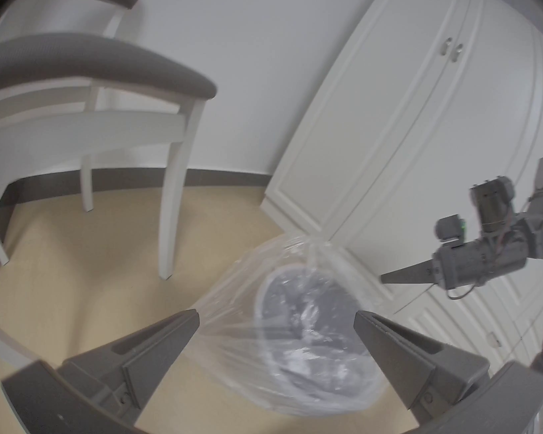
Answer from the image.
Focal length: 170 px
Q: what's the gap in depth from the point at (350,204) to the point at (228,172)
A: Approx. 28.5 cm
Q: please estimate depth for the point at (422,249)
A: Approx. 45.3 cm
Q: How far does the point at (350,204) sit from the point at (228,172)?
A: Approx. 62.8 cm
